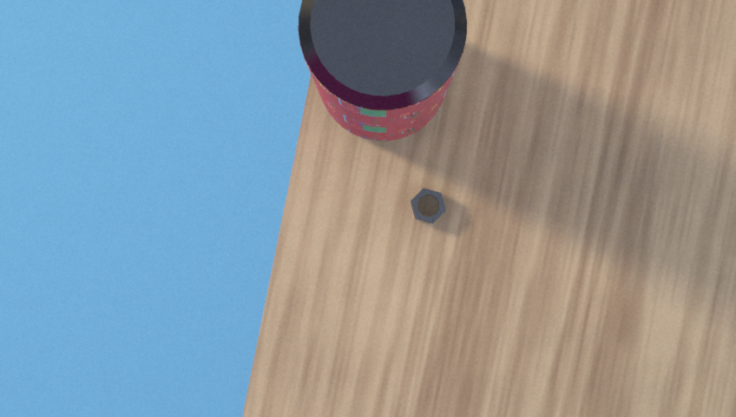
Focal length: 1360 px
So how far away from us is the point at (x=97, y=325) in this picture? 1.265m
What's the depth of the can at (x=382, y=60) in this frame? 0.421m
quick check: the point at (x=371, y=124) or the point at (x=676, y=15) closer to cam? the point at (x=371, y=124)
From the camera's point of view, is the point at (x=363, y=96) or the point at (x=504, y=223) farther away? the point at (x=504, y=223)
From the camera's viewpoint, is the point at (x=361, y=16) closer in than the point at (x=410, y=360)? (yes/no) yes
